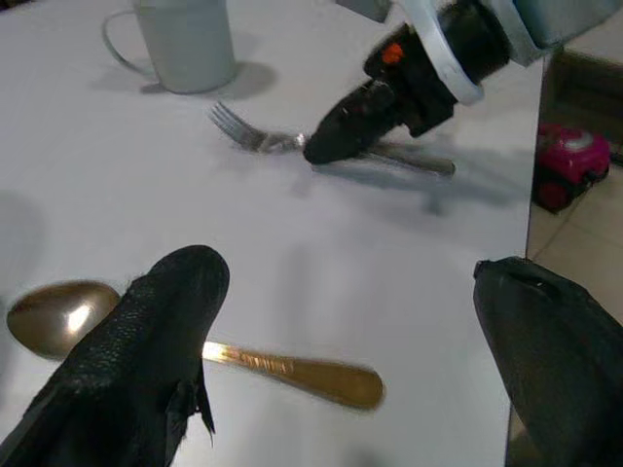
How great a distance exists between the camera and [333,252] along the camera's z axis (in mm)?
233

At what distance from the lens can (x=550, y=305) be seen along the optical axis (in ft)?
0.24

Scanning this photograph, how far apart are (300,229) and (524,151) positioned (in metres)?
0.18

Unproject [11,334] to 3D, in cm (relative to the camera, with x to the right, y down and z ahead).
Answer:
(-15.5, 5.1, 20.0)

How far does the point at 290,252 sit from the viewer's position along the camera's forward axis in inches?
9.20

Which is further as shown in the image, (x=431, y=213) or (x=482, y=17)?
(x=431, y=213)

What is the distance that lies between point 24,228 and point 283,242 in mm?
168

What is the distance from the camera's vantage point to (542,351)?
7.4 centimetres

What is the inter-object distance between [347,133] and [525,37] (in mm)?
106

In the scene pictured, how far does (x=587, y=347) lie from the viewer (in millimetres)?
65

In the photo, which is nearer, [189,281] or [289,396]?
[189,281]

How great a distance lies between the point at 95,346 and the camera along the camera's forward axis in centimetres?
6.1

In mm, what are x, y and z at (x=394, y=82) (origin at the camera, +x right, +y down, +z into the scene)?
(45, -87, 226)

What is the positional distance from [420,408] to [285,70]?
33.9 cm

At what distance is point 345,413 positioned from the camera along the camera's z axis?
0.17 meters

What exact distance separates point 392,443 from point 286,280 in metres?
0.10

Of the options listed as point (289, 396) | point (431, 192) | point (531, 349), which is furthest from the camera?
point (431, 192)

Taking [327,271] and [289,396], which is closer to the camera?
[289,396]

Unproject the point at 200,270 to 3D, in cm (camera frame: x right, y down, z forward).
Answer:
(-2.5, 0.8, 8.4)

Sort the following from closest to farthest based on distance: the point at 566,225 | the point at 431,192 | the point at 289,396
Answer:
the point at 289,396
the point at 431,192
the point at 566,225

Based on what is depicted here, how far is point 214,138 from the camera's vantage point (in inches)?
12.41

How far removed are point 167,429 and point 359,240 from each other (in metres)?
0.18

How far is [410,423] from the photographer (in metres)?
0.17
